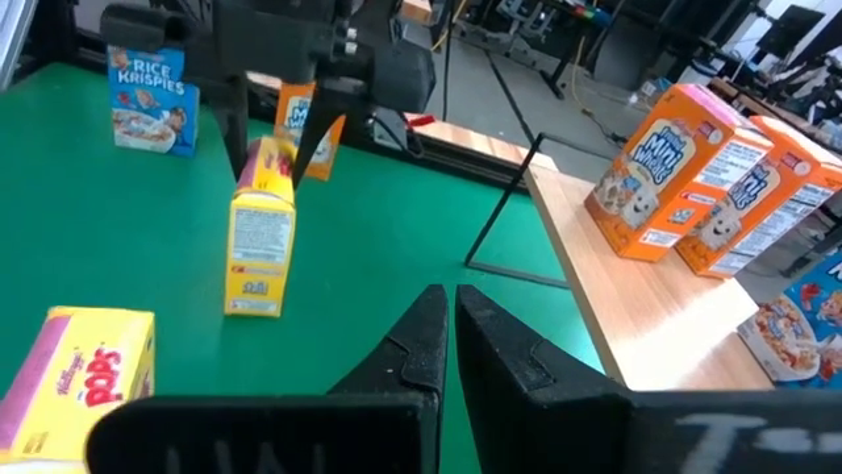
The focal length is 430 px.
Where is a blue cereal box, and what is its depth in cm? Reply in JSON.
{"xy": [153, 99], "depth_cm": 42.4}
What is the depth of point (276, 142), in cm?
32.6
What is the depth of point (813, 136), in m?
2.517
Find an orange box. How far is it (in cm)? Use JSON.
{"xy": [697, 145], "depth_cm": 29.8}
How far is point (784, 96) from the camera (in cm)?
307.0
